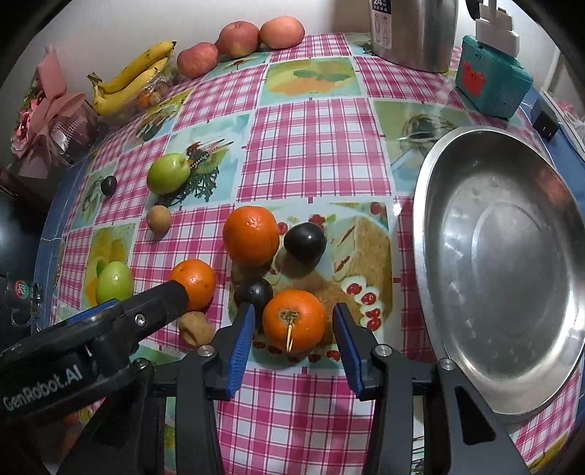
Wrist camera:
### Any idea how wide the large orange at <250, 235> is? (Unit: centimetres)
3.6

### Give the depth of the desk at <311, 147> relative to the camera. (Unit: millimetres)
176

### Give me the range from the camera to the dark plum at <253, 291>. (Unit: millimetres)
132

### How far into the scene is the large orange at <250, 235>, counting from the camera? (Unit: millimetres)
128

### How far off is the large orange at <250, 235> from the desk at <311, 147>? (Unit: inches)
4.0

